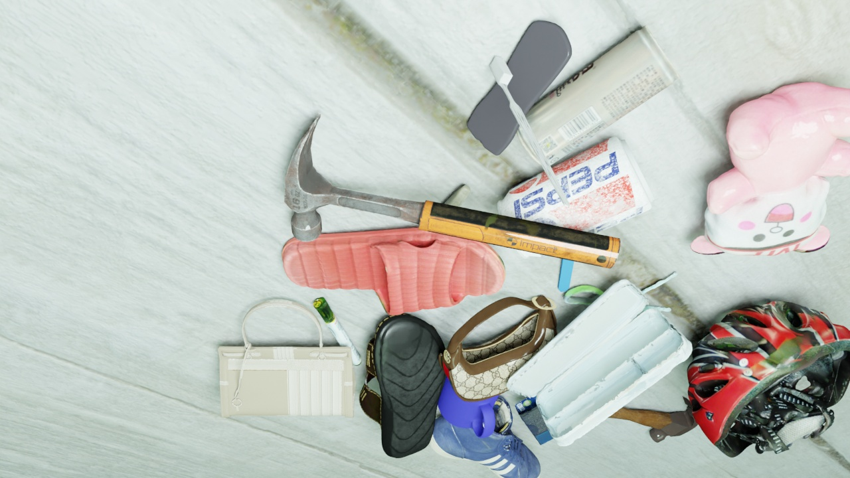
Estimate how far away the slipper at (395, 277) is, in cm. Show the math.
Opposite edges: (289, 278), (503, 264)
Actual span parallel to the image plane ≈ 23.3 cm
Span in pixels = √((503 - 289)² + (278 - 264)²) = 214 px
Focal length ≈ 610 px
Distance = focal length · actual span / span in pixels = 610 · 23.3 / 214 = 66.4 cm
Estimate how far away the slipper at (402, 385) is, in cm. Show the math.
Opposite edges: (412, 315), (391, 456)
Actual span parallel to the image plane ≈ 19.8 cm
Span in pixels = √((412 - 391)² + (456 - 315)²) = 143 px
Distance = focal length · actual span / span in pixels = 610 · 19.8 / 143 = 84.5 cm
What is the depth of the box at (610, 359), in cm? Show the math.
Opposite edges: (517, 394), (676, 272)
Actual span parallel to the image plane ≈ 24.9 cm
Span in pixels = √((676 - 517)² + (394 - 272)²) = 200 px
Distance = focal length · actual span / span in pixels = 610 · 24.9 / 200 = 75.9 cm
